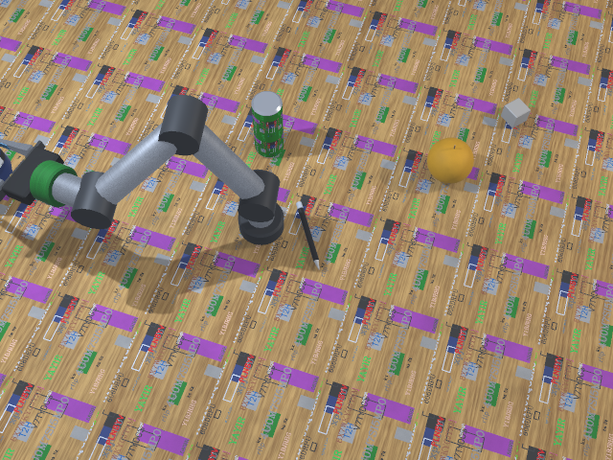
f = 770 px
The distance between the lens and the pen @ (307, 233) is 1.3 meters.
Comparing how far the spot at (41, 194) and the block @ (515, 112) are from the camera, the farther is the block @ (515, 112).
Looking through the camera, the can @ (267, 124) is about 1.3 meters away.
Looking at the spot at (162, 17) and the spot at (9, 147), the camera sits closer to the spot at (9, 147).
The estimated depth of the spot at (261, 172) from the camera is 1.3 meters.
